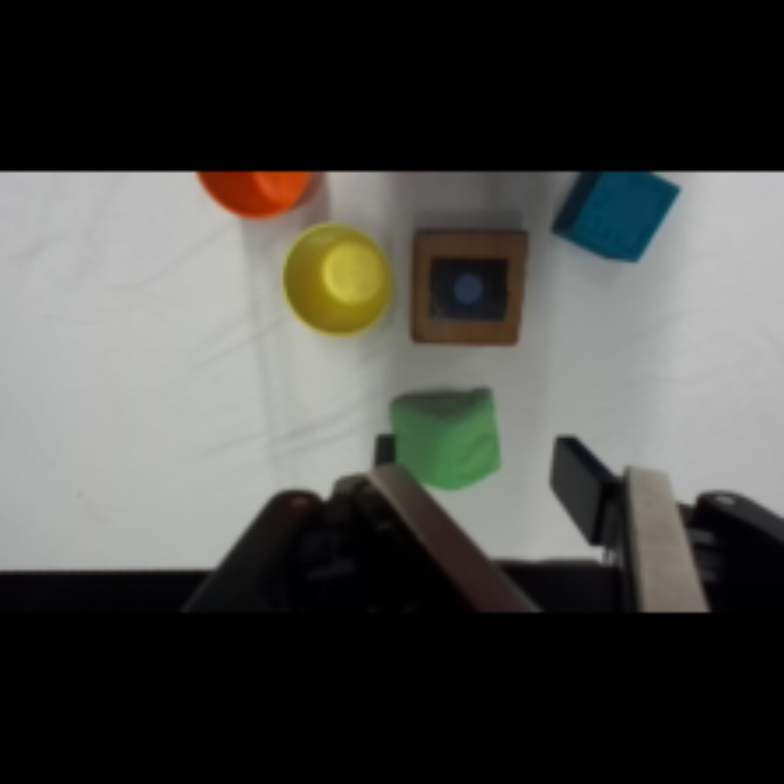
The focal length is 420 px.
100 millimetres: is the brown block wider than that?
[1] Yes
[2] No
[2] No

